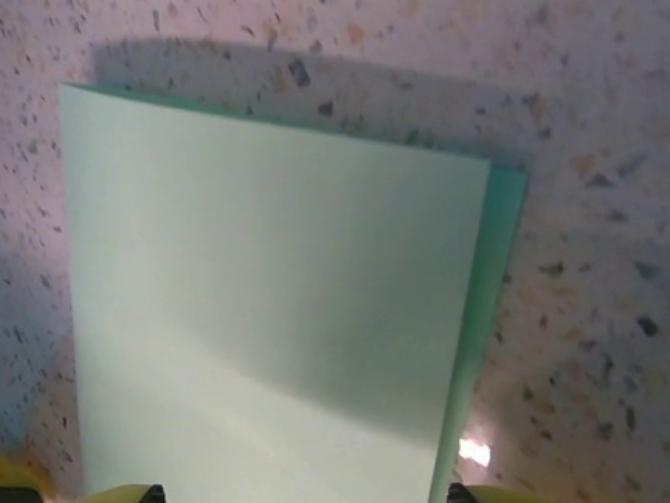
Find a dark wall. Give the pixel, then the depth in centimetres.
I can't find the dark wall in this picture.
what's the gap in depth from the spot at (396, 70) to the spot at (219, 323)
That's about 3.0 cm.
Any sheet in view? True or false?
True.
